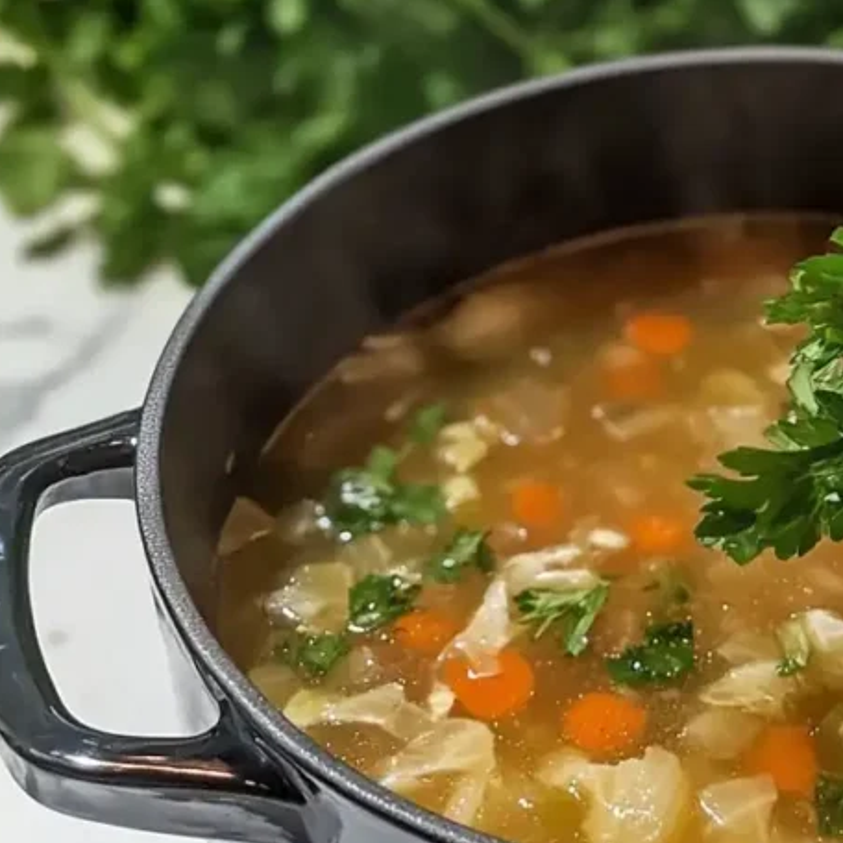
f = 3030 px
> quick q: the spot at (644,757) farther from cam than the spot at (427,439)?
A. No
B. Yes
A.
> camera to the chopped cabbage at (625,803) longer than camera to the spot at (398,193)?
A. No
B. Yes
A.
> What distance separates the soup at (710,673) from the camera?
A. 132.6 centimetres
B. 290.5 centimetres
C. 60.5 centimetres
C.
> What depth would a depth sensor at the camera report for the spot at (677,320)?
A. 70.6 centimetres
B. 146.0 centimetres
A.
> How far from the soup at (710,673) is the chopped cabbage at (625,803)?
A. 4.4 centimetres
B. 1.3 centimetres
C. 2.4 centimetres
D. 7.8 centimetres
A.
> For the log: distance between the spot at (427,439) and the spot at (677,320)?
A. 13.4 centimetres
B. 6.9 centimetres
B.
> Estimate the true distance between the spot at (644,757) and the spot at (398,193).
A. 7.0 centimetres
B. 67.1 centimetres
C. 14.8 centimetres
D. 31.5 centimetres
C.
